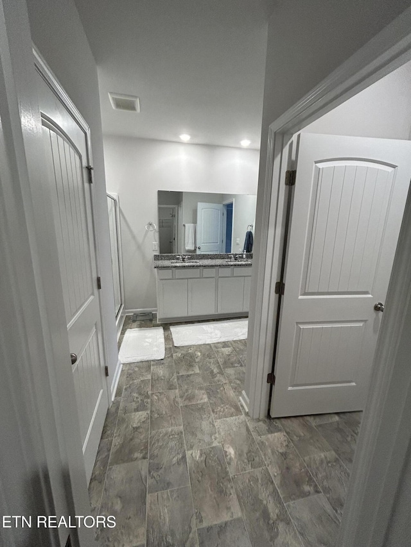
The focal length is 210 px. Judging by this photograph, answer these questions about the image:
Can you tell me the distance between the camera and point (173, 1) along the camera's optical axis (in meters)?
1.17

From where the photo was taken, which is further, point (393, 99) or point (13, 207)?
point (393, 99)

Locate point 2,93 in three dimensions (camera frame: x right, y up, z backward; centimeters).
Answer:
(-30, 26, -31)

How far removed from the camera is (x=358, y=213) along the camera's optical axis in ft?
4.43

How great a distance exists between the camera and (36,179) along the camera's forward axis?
1.32ft

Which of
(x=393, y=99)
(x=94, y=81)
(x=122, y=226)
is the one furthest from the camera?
(x=122, y=226)

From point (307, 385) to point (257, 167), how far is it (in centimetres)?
315

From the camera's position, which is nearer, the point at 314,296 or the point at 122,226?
the point at 314,296

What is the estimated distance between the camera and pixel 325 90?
88cm

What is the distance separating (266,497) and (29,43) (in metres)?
1.93

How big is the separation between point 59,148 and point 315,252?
4.89ft

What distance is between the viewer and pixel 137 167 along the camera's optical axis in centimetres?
310

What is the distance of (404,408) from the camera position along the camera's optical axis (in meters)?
0.52

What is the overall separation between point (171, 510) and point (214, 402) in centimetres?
75

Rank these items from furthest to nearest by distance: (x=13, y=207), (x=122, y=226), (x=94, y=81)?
(x=122, y=226), (x=94, y=81), (x=13, y=207)

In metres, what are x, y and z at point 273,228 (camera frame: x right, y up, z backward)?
(0.43, 0.28, -1.35)

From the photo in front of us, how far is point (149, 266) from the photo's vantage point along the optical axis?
3.42 metres

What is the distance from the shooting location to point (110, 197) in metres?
2.74

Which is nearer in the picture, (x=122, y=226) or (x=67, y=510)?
(x=67, y=510)

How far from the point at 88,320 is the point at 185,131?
2.60 metres

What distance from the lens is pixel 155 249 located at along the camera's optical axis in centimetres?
338

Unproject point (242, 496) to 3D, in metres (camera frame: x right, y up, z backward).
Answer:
(0.20, -1.21, -1.16)

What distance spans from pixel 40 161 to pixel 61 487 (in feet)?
2.22
